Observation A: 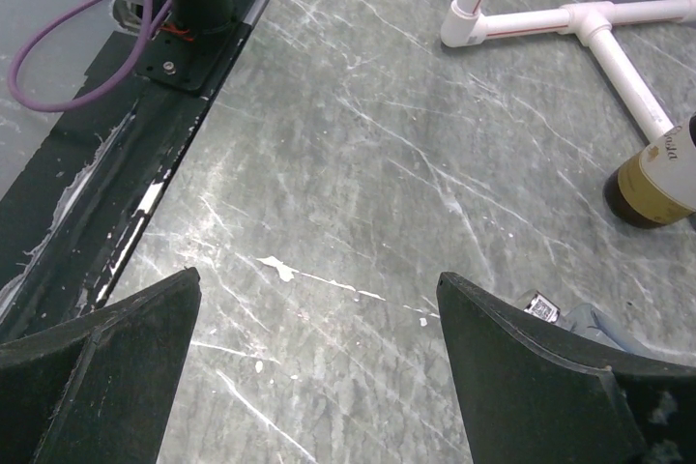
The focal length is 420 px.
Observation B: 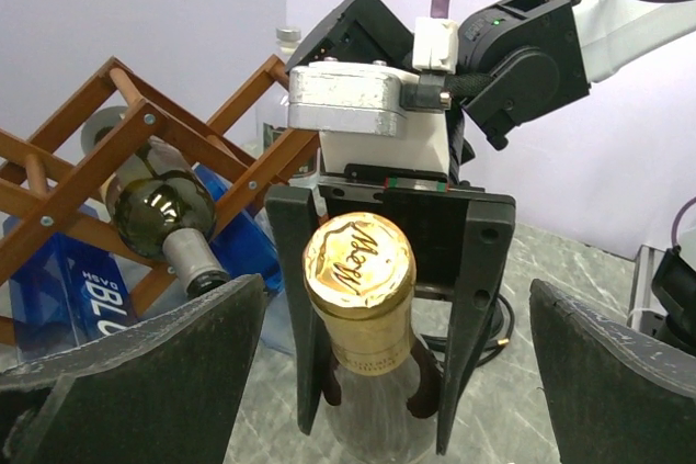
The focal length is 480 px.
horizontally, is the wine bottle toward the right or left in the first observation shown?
right
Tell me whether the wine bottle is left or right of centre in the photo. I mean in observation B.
left
